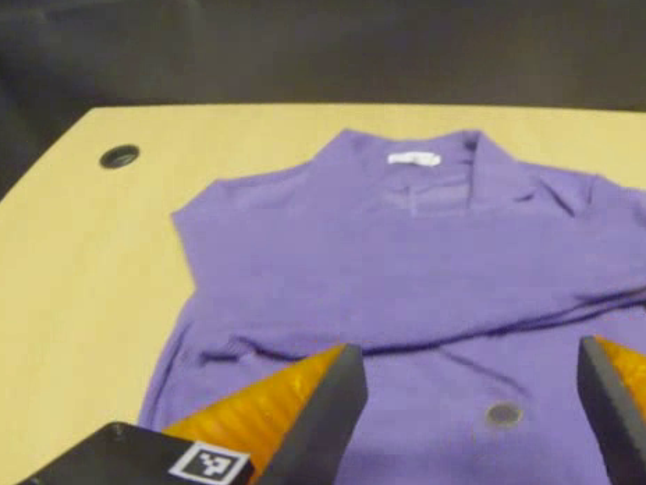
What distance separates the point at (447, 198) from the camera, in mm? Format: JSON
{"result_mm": 423}
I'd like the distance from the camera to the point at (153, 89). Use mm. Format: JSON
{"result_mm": 665}
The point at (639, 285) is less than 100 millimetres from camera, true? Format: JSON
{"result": false}
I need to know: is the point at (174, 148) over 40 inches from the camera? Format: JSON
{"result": false}
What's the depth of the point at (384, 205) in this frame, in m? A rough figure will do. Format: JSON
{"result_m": 0.42}
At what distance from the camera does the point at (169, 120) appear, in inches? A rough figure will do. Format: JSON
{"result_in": 24}
